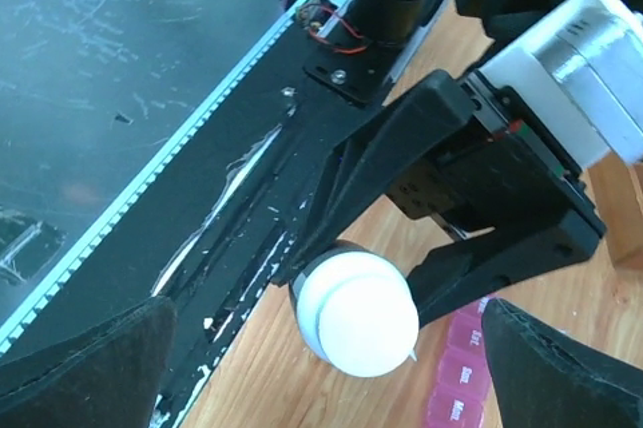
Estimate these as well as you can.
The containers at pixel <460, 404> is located 9.6 inches from the end effector's fingertips.
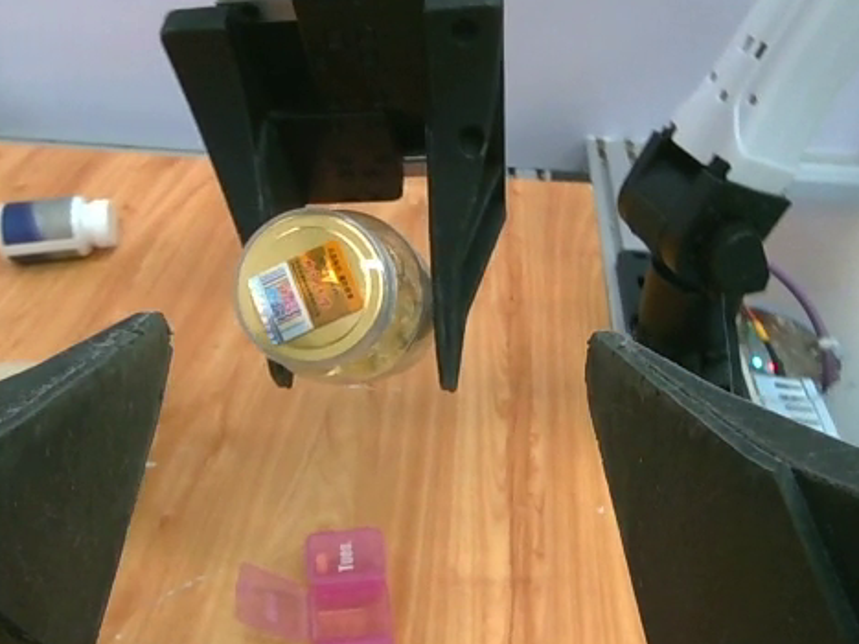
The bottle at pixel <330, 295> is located 1.1 inches from the end effector's fingertips.
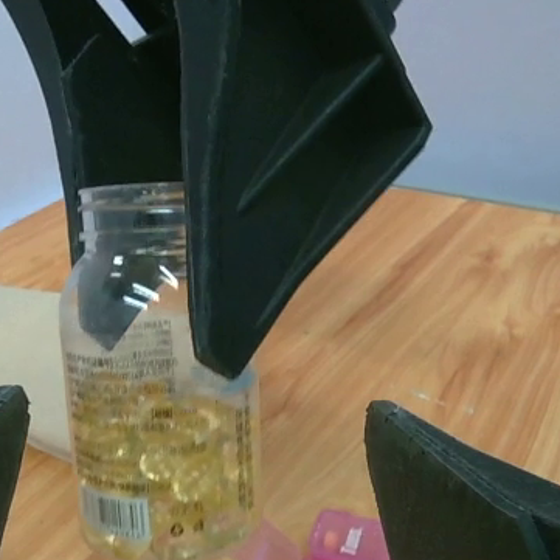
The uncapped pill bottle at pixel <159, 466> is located 0.7 inches from the end effector's fingertips.
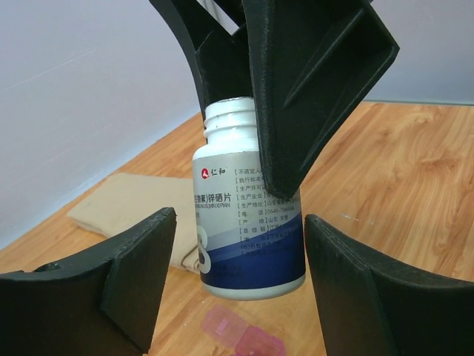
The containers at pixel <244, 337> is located 6.6 inches from the end effector's fingertips.
